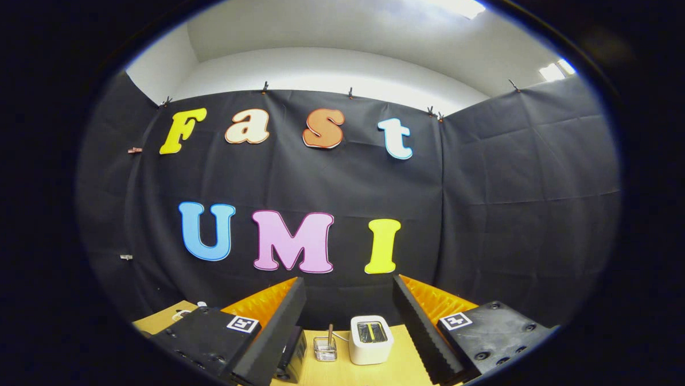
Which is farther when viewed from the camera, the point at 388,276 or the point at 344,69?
the point at 344,69

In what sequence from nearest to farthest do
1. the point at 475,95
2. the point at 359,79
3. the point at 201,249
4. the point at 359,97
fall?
1. the point at 201,249
2. the point at 359,97
3. the point at 359,79
4. the point at 475,95

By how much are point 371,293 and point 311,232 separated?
0.44 metres

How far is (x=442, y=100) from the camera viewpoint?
137.5cm

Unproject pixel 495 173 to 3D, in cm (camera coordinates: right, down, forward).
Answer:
(72.5, -11.5, 67.5)

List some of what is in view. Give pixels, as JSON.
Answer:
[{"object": "small white toaster-like appliance", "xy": [370, 340]}, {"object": "wooden table", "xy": [340, 381]}, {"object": "small clear holder", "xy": [325, 348]}]

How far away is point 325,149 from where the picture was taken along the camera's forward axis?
865 mm

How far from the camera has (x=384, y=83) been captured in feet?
4.18

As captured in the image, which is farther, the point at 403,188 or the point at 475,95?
the point at 475,95

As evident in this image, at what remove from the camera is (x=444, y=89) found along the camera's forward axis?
1.44 metres

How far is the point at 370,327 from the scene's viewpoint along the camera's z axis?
0.48 m

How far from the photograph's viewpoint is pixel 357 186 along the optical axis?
0.85 meters

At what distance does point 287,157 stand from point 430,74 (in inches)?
73.20

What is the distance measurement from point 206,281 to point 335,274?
0.66 m

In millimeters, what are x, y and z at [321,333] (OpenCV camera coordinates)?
(-105, 715, 607)

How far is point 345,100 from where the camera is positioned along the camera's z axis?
943mm

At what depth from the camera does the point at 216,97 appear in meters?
0.81

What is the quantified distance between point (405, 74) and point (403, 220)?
5.154ft
